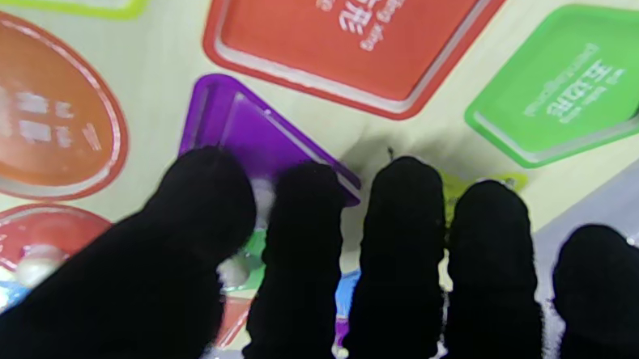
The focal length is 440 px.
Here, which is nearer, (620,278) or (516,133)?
(620,278)

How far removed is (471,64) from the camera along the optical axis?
3.81 inches

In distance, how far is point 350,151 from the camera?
0.379 feet

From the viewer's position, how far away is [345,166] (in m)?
0.120

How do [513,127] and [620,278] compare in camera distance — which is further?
[513,127]

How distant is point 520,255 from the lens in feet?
0.331

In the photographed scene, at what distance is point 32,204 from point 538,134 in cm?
14.0

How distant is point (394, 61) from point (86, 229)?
0.105 metres

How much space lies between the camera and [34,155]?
0.373ft

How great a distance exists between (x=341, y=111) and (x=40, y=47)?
0.062m

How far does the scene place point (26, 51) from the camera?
91 millimetres

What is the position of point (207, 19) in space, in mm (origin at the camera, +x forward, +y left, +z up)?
(86, 21, 30)

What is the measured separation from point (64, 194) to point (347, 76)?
85 mm

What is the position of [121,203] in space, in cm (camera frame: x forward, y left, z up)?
(12.9, 5.6, -0.7)

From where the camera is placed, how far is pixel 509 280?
0.328ft

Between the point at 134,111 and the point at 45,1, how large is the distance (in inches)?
1.06

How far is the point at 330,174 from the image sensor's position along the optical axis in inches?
4.55

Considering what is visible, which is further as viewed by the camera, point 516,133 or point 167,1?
point 516,133

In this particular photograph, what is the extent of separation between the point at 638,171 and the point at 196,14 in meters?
0.142

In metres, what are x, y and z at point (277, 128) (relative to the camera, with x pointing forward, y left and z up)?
(0.108, 0.010, 0.012)

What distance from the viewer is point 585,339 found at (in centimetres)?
9.7
